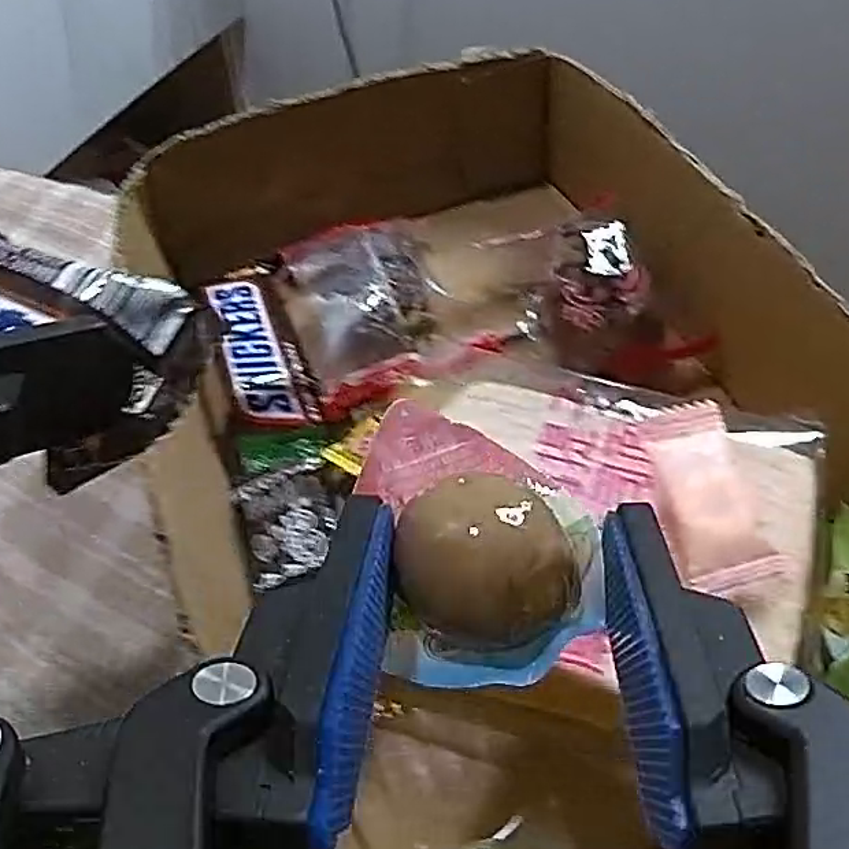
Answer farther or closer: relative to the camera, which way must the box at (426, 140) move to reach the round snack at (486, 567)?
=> closer
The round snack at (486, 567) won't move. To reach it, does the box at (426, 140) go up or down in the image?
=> down
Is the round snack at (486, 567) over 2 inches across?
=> no
